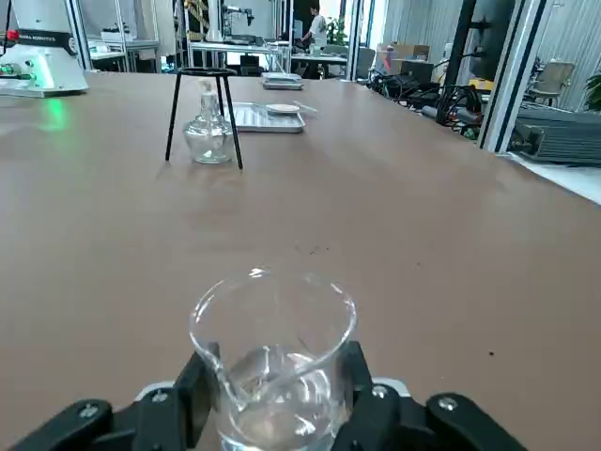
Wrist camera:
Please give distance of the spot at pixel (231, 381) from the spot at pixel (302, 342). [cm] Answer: 7.3
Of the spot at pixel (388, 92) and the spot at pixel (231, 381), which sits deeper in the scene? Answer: spot at pixel (388, 92)
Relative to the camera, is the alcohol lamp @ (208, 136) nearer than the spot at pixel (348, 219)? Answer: No
